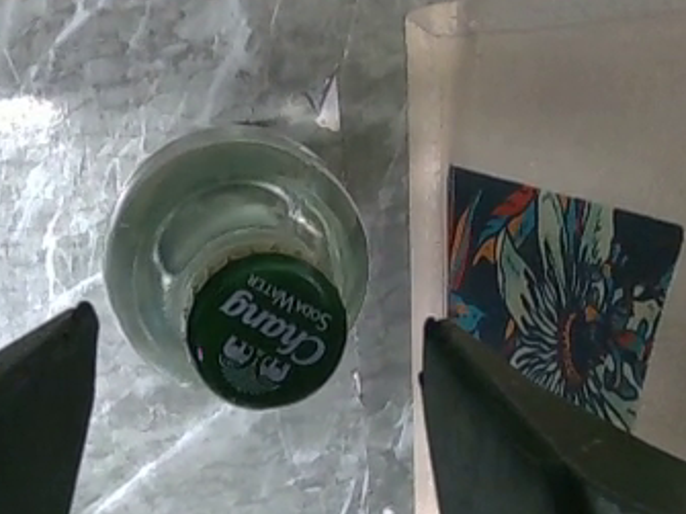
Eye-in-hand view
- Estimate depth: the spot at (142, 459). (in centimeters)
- 30.5 cm
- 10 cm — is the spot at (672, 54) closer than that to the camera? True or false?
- false
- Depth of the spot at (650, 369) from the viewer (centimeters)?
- 15.9 cm
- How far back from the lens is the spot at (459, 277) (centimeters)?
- 26.4 cm
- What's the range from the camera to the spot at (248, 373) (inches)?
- 5.2 in
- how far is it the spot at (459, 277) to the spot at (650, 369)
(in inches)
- 4.2 in
